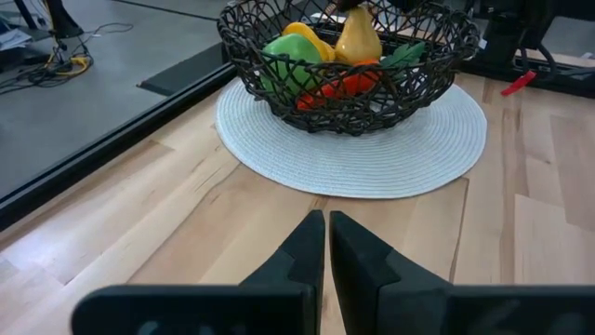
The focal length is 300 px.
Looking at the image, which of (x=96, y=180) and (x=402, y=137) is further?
(x=402, y=137)

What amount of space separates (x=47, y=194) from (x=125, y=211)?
84 millimetres

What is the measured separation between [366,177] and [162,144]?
24.2 cm

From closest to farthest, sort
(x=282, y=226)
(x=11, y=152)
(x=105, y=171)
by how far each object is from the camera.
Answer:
(x=282, y=226) → (x=105, y=171) → (x=11, y=152)

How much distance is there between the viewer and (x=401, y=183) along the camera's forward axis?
0.313 metres

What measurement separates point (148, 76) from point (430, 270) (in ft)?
8.319

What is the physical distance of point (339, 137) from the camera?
1.205 feet

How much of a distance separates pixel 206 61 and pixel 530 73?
2.413 meters

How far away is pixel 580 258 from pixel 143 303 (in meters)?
0.343

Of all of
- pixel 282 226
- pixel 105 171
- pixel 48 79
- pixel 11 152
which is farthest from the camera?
pixel 48 79

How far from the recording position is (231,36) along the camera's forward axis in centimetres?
32.5

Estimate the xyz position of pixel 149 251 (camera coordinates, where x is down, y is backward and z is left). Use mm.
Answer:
(70, -259, 131)

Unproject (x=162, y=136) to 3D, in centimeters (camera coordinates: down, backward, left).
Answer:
(-4.2, -37.1, 17.1)

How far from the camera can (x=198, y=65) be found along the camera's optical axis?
7.936 ft

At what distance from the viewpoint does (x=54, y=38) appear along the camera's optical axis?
2.615 m

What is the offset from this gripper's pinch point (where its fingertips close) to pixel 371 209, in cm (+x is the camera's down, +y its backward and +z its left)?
(1.9, -18.1, -5.9)

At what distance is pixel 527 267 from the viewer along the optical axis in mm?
248

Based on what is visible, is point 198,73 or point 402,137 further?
point 198,73

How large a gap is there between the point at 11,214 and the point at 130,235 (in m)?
0.117

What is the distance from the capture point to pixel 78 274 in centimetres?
24.3

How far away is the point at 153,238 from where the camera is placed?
0.879ft

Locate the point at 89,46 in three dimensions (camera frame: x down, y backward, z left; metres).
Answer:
(-1.131, -2.711, 1.917)

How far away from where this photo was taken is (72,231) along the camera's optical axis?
27.3 centimetres

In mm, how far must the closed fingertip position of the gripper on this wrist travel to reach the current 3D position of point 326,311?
143

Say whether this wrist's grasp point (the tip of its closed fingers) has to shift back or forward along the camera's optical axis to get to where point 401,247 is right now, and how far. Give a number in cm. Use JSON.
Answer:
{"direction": "forward", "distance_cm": 15.2}

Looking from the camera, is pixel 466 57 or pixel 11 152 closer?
pixel 466 57

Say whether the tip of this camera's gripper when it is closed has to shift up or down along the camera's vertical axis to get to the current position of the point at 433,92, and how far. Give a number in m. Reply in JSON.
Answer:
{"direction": "up", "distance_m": 0.106}
